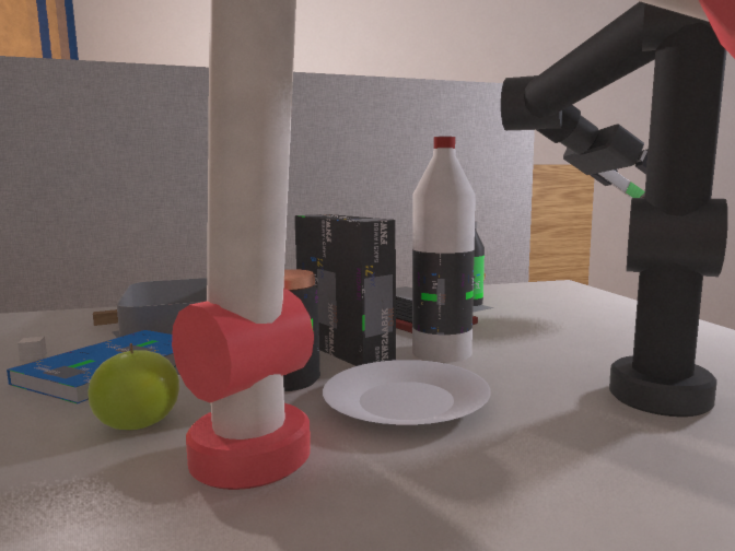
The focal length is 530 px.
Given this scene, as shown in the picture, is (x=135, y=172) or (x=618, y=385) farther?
(x=135, y=172)

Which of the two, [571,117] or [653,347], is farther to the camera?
[571,117]

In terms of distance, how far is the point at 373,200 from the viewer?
1.432 m

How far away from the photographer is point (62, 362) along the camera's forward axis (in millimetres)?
714

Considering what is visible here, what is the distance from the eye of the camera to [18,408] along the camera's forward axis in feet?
2.052

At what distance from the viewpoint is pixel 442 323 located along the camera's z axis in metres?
0.731

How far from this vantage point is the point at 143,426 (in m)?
0.550

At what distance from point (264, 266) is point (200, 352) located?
0.288ft

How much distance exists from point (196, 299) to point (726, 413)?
951 millimetres

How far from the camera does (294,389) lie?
651mm

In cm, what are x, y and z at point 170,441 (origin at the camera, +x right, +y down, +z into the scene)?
(-19.3, 16.2, 53.5)

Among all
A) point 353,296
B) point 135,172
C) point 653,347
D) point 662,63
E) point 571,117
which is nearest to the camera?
point 662,63

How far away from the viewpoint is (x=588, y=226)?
2044 mm

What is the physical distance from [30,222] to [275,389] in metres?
1.083

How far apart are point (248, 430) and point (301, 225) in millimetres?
404

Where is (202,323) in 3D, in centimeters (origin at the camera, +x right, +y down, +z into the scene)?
(-13.1, 3.8, 43.3)

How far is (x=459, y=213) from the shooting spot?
707 mm
